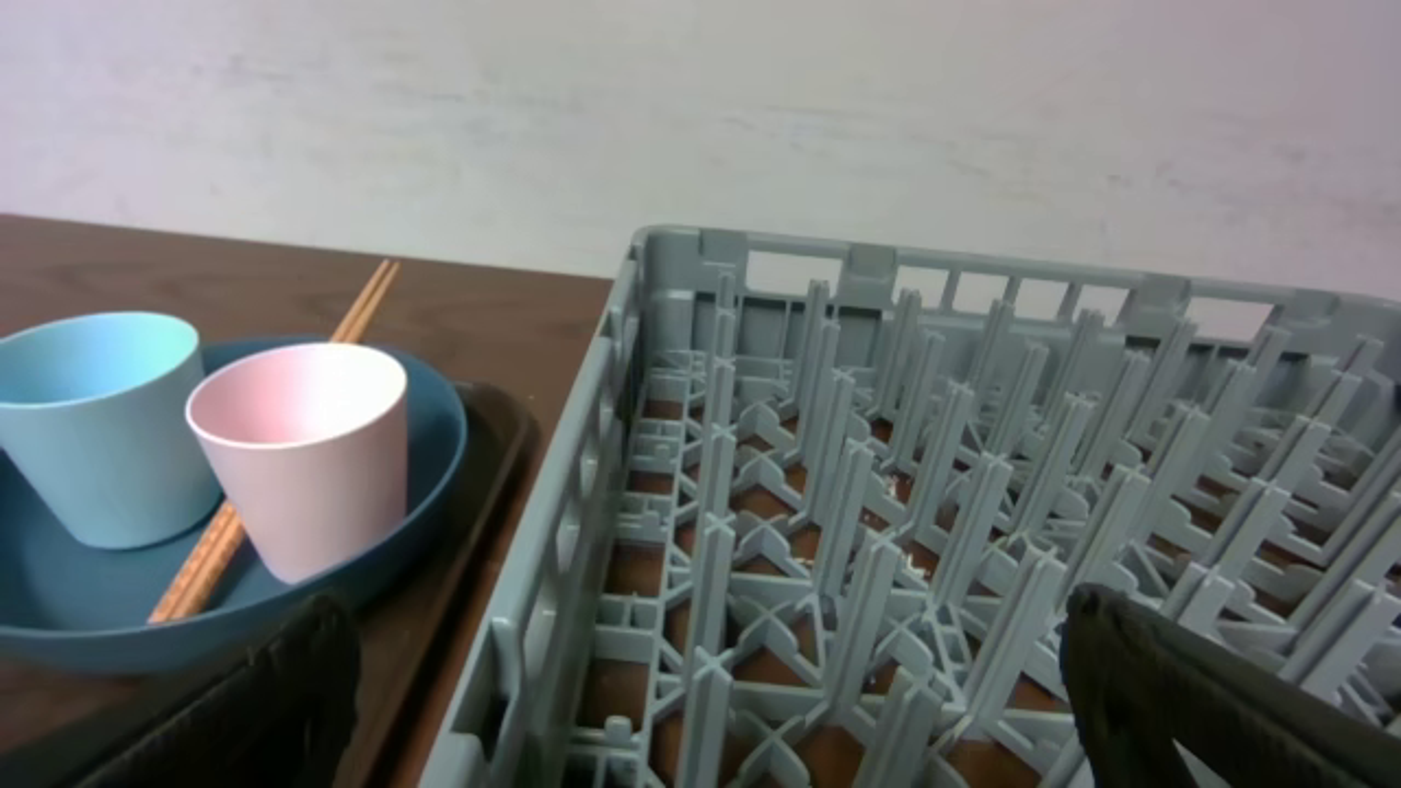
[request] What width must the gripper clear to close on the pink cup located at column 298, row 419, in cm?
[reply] 7.2 cm
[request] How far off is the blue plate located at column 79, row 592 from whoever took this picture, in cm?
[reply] 28.5 cm
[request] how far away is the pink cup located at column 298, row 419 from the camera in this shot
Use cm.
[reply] 30.6 cm
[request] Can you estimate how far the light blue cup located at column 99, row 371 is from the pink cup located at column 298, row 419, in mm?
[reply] 94 mm
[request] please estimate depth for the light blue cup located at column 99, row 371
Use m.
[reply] 0.311 m
